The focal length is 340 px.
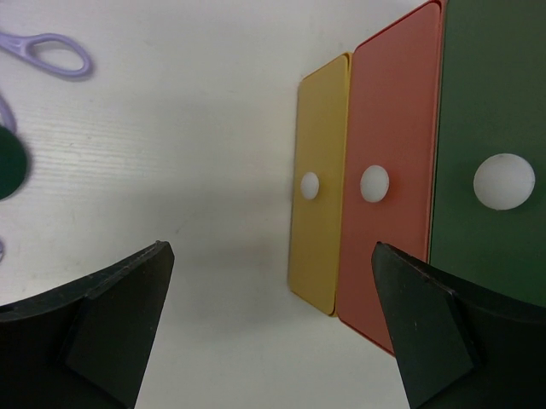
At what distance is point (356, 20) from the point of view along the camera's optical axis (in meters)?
0.315

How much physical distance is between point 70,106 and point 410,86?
214 millimetres

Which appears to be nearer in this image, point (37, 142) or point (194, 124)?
point (37, 142)

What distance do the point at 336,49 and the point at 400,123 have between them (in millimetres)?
156

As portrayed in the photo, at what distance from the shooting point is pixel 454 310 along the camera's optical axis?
80 mm

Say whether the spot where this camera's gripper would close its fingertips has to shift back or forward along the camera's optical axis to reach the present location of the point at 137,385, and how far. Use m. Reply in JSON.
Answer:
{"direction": "back", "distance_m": 0.036}

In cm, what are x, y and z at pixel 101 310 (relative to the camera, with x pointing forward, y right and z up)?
(9.1, -4.6, -2.9)

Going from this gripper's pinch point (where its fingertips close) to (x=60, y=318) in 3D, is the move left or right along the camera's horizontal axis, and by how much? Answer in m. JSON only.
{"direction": "left", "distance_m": 0.047}

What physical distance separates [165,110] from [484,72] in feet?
0.658

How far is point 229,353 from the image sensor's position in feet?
0.913

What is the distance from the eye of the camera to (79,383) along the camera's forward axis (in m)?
0.081

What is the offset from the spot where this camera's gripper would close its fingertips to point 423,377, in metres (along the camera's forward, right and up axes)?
(-0.052, 0.045, -0.030)

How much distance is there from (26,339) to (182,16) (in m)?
0.251

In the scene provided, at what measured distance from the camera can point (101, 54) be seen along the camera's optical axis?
0.229m

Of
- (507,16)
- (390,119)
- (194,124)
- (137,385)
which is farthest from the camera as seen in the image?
(194,124)

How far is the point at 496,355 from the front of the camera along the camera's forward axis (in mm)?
65

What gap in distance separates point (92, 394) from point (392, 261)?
0.102 m

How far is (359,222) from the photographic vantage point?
0.701 feet

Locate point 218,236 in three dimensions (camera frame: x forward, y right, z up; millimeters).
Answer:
(270, -41, -27)

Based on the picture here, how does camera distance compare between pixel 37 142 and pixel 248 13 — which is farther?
pixel 248 13

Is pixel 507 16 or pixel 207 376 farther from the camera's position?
pixel 207 376

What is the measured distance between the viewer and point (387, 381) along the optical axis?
0.354m

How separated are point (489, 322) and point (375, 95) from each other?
166 millimetres

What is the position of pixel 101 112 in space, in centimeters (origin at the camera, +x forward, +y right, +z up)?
(23.1, -11.7, 6.3)

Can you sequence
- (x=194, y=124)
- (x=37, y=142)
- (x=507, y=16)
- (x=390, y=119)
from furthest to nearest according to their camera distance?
(x=194, y=124)
(x=37, y=142)
(x=390, y=119)
(x=507, y=16)

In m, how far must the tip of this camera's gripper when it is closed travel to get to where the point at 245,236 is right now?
0.132

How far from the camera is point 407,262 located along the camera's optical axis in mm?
111
